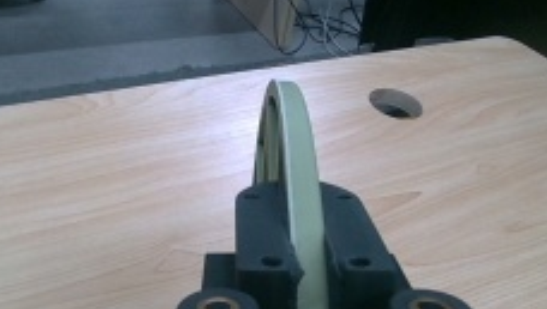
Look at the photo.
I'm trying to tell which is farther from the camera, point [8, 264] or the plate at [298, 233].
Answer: Point [8, 264].
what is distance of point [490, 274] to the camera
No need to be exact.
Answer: Approx. 33 cm.
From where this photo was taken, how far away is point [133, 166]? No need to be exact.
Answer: Approx. 35 cm.
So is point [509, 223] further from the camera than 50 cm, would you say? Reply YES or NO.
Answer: NO.
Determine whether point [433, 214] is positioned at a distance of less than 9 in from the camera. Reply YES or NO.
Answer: NO.
